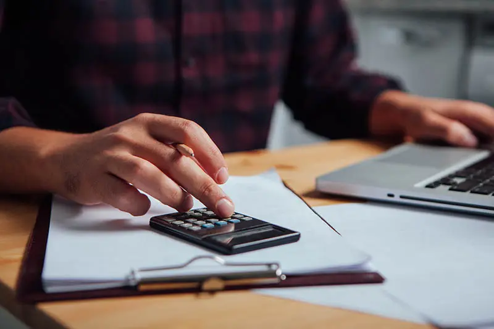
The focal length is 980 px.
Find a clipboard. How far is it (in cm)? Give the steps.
Position in the image: (167, 284)
Edges: (21, 267), (381, 282)
Span in the image = √((381 − 21)² + (282 − 267)²) = 360 px
Actual span ≈ 21.9 cm
Depth = focal length × actual span / span in the image = 980 × 21.9 / 360 = 59.6 cm
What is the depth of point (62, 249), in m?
0.65
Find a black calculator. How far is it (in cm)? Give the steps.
Position in the image: (223, 231)
Edges: (149, 223), (297, 240)
Span in the image = √((297 − 149)² + (240 − 223)²) = 149 px
Actual span ≈ 10.0 cm
Depth = focal length × actual span / span in the image = 980 × 10.0 / 149 = 65.8 cm
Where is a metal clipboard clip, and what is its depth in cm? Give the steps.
Position in the image: (208, 278)
Edges: (128, 279), (284, 275)
Span in the image = √((284 − 128)² + (279 − 275)²) = 156 px
Actual span ≈ 9.5 cm
Depth = focal length × actual span / span in the image = 980 × 9.5 / 156 = 59.7 cm
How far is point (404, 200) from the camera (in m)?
0.80
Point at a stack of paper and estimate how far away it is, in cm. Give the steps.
Position in the image: (141, 245)
Edges: (47, 248), (368, 255)
Span in the image = √((368 − 47)² + (255 − 248)²) = 321 px
Actual span ≈ 21.3 cm
Depth = focal length × actual span / span in the image = 980 × 21.3 / 321 = 65.0 cm
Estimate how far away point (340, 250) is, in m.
0.64
